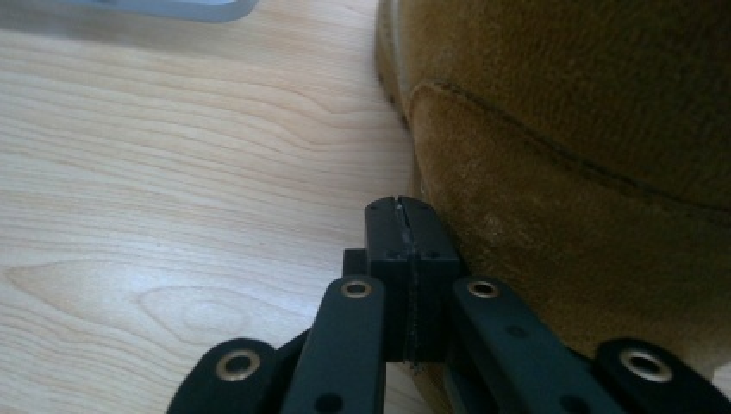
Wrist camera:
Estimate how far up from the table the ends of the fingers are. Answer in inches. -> 1.8 in
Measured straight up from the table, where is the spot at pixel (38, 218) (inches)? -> 0.0 in
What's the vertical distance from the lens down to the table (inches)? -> 5.6 in
